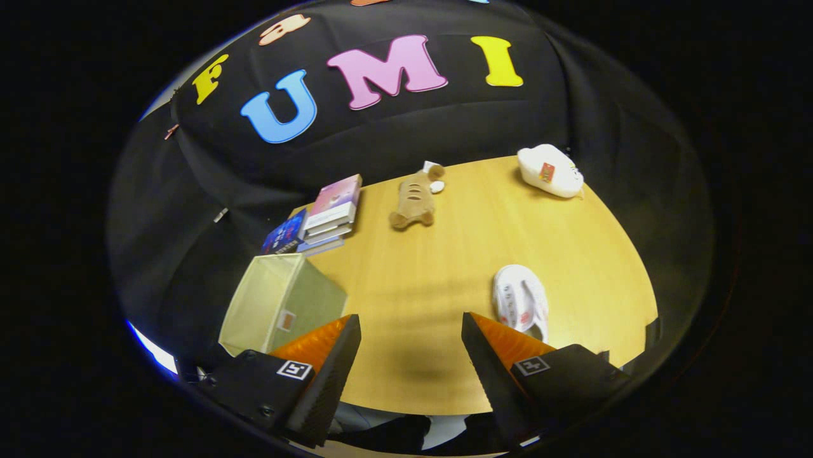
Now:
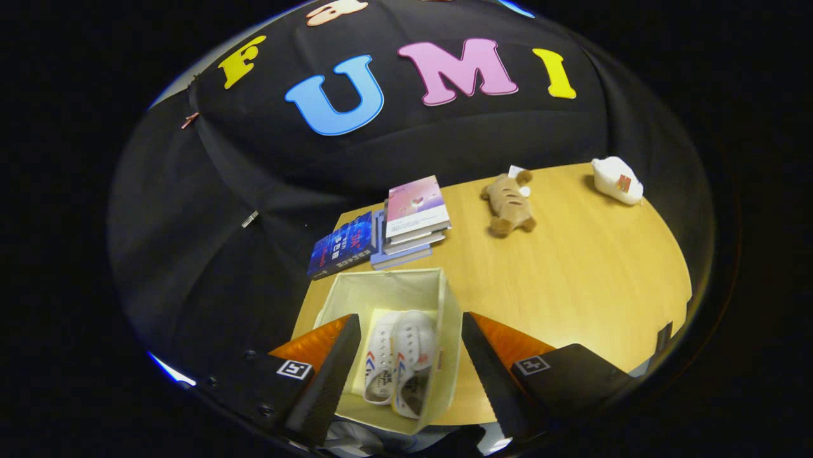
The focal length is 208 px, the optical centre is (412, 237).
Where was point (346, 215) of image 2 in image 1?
[295, 210]
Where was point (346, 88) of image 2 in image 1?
[286, 101]
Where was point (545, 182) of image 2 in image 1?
[470, 176]
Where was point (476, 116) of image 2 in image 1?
[402, 115]
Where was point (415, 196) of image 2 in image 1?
[336, 194]
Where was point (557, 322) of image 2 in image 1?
[427, 318]
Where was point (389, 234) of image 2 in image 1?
[306, 227]
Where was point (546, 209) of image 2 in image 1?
[456, 203]
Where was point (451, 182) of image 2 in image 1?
[380, 179]
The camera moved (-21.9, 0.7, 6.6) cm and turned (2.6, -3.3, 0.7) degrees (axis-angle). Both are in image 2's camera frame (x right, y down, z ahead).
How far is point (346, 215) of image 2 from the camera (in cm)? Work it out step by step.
Same point in image 1: (295, 210)
Lens distortion: too large to triangulate
Estimated depth ≈ 86.1 cm
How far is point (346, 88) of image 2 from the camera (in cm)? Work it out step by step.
Same point in image 1: (286, 101)
Lens distortion: too large to triangulate
Estimated depth ≈ 46.5 cm
